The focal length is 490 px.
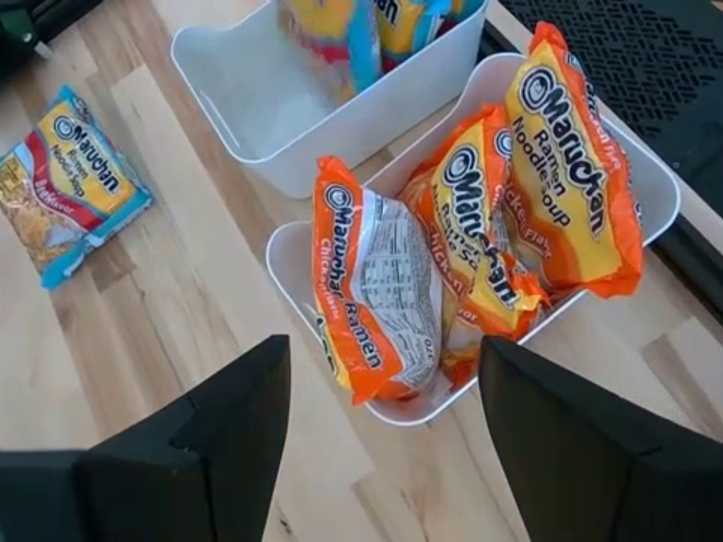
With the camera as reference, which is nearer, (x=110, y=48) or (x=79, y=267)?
(x=79, y=267)

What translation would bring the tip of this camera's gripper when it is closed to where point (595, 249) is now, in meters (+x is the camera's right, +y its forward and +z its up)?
(0.107, 0.129, 0.030)

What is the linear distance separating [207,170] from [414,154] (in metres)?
0.191

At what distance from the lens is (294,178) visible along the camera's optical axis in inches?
13.48

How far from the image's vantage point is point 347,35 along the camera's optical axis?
0.297 metres

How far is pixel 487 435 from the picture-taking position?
31.1cm

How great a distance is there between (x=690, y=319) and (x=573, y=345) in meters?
0.071

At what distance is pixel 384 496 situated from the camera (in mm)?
313

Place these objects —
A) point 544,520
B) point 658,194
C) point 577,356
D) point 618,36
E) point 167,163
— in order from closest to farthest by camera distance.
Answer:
point 544,520 → point 658,194 → point 577,356 → point 167,163 → point 618,36

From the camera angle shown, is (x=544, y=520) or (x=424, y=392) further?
(x=424, y=392)

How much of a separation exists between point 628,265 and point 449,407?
0.150m

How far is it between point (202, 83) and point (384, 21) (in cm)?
15.4

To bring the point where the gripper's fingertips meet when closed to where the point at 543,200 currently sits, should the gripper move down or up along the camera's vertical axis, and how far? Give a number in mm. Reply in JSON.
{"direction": "up", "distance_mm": 57}

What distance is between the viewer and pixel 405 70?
0.305 metres

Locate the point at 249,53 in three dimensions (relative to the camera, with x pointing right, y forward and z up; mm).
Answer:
(-92, 393, 178)

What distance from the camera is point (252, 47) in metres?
0.389

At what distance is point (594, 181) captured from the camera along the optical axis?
238 mm

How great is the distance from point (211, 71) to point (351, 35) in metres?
0.143

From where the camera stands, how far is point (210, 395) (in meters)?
0.074

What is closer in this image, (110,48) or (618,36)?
(110,48)

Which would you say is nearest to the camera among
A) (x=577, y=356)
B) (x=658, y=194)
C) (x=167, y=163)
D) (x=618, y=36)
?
(x=658, y=194)

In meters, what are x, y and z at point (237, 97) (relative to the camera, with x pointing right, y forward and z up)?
(-0.108, 0.416, 0.150)

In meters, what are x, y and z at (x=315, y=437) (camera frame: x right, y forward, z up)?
(-0.032, 0.332, -0.115)

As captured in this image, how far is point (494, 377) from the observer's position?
0.096 metres

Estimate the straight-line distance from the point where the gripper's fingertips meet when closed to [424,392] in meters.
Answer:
0.166

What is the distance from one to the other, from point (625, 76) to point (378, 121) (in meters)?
0.466

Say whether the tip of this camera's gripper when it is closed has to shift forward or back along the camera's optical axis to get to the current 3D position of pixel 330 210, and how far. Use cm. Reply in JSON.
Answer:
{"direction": "forward", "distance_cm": 14.9}
